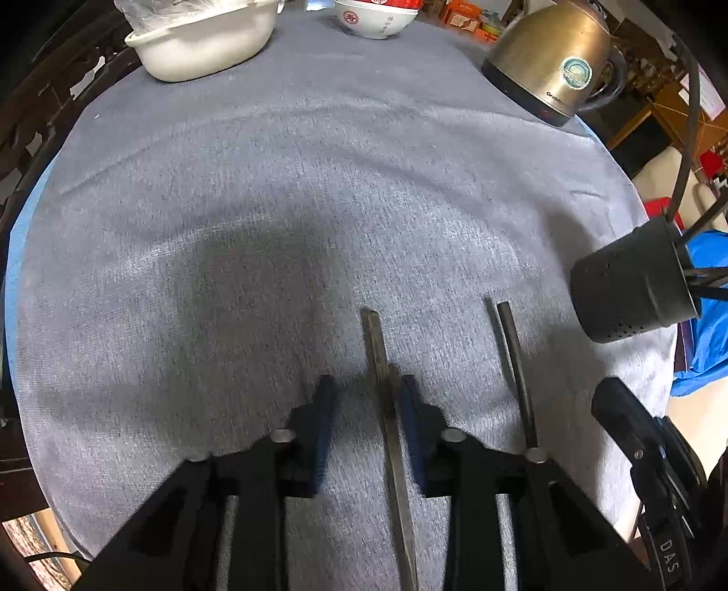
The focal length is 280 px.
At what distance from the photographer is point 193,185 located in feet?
0.463

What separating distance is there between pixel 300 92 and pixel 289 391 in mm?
231

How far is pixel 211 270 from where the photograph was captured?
13.1 centimetres

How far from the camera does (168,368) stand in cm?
11.4

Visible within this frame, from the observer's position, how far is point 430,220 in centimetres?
16.2

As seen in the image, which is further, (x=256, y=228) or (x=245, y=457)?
(x=256, y=228)

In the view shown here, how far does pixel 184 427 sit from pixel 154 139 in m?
0.215

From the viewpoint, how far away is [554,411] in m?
0.145

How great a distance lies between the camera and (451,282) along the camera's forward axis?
154 mm

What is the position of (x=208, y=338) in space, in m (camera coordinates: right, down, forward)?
(-0.076, 0.013, 0.122)

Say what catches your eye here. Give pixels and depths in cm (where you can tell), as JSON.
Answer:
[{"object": "brownish chopstick", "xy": [377, 341], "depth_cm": 13.7}, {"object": "gold kettle", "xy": [554, 59]}, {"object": "holder", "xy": [632, 282]}, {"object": "white basin", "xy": [204, 41]}, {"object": "grey tablecloth", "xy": [272, 204], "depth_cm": 14.6}]

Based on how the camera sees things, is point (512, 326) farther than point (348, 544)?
Yes

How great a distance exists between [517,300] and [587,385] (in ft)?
0.309

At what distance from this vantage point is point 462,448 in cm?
7.0

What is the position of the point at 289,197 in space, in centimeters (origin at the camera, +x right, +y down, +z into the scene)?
(-4.3, -6.7, 14.9)

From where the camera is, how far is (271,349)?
127 mm

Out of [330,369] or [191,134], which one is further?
[191,134]

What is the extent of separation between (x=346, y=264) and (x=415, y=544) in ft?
0.521
